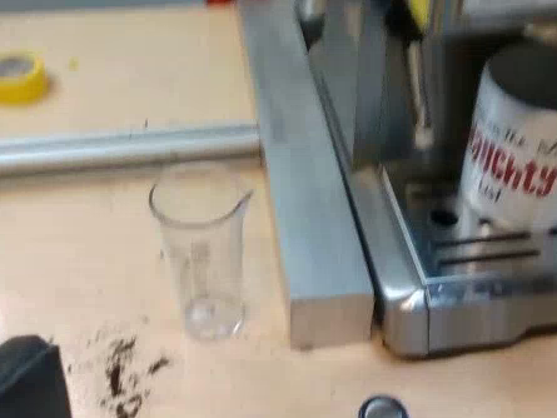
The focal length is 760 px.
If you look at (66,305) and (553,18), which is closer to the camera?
(553,18)

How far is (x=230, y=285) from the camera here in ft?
1.52

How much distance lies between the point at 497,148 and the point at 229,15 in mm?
439

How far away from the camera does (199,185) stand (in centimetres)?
45.5

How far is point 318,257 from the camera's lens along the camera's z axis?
1.555 ft

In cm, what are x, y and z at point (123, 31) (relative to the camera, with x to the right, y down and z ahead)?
(-15.8, -18.1, 78.7)

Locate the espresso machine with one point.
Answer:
(387, 31)

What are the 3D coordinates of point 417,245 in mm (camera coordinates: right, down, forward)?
(87, 23, 473)

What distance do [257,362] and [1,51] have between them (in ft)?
1.50

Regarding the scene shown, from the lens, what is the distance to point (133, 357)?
0.48 m

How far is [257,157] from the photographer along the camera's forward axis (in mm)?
619

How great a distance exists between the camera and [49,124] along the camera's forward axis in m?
0.67

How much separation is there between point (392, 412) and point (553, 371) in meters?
0.15

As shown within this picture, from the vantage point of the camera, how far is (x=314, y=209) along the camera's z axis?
0.51 meters

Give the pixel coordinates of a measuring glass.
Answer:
(203, 252)

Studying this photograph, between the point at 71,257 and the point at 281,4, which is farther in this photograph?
the point at 281,4

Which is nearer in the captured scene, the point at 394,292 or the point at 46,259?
the point at 394,292

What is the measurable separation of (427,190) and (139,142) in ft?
0.78

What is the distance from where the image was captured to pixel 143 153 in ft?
2.00
